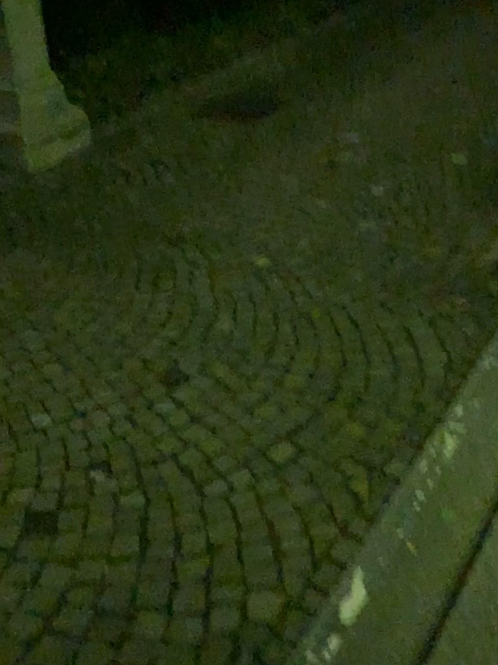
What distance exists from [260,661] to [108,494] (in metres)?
0.83

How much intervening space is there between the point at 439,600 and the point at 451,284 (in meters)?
1.94

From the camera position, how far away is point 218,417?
299 cm

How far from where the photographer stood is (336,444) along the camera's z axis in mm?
2805

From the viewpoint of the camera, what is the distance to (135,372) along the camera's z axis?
10.7ft

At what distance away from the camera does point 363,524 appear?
2.42m

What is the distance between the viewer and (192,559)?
7.81 ft

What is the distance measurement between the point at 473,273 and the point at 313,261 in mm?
769

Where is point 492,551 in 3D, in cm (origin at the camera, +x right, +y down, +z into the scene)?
(63, 56, 208)

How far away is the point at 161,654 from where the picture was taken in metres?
2.11

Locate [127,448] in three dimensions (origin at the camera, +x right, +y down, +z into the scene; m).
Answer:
(-0.43, 0.41, 2.86)

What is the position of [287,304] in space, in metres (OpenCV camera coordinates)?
(0.17, -0.13, 3.66)

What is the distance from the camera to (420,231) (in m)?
4.24

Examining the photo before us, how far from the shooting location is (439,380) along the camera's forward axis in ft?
10.1

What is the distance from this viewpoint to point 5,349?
11.4 feet

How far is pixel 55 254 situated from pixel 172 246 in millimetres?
622

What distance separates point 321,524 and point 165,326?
1.38 m
